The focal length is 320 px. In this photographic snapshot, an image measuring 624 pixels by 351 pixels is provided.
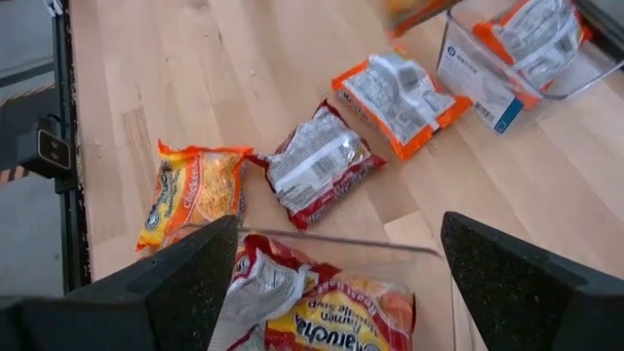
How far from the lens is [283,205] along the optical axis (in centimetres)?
34.7

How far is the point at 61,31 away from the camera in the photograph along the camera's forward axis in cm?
52.9

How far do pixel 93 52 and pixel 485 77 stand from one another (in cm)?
57.8

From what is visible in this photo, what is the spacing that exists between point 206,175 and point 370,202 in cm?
19.1

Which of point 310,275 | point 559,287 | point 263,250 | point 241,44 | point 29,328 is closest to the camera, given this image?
point 29,328

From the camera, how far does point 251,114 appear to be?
0.43 meters

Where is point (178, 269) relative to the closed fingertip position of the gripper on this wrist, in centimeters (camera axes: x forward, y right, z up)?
(-4.1, -4.0, -0.2)

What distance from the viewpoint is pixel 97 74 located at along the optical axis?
48.8cm

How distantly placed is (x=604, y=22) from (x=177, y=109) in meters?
0.59

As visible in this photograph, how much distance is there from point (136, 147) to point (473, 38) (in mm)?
431

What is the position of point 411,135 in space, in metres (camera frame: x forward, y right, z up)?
(0.380, 0.120, 0.048)

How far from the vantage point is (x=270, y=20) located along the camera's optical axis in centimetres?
50.4

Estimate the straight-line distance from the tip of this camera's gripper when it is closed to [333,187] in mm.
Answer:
239

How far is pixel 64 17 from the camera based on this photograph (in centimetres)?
54.6

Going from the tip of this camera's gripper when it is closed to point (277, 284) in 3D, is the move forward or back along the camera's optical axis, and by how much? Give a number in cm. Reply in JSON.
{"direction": "forward", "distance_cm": 11.8}

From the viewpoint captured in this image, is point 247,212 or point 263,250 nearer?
point 263,250

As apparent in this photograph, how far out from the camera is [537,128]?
0.39 metres

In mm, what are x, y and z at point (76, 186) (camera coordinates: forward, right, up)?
(406, -306, -15)

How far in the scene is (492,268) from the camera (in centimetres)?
7.9

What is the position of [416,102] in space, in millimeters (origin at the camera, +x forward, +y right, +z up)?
(389, 129, 89)

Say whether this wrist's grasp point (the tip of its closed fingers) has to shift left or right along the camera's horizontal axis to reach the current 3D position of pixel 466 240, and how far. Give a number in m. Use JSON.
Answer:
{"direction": "right", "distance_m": 0.034}

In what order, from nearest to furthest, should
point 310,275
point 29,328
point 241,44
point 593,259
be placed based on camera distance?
point 29,328
point 310,275
point 593,259
point 241,44

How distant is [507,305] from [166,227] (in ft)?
1.11

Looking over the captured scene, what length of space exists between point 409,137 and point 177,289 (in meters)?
0.35

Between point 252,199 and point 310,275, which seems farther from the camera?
point 252,199

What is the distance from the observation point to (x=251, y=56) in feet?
1.56

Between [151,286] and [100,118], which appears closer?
[151,286]
